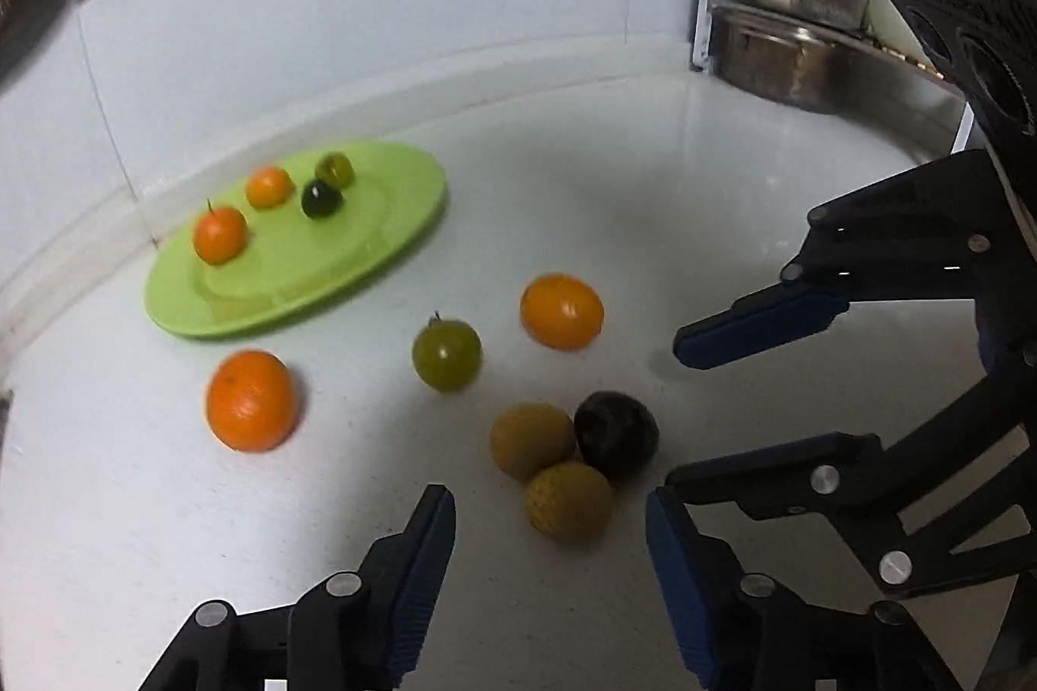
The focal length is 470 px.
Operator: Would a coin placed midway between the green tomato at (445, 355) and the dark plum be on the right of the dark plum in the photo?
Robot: no
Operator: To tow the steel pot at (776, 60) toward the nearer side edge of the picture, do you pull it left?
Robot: no
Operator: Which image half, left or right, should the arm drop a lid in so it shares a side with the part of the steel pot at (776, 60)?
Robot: right
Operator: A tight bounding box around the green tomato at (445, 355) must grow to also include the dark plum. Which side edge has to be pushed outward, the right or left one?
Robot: right
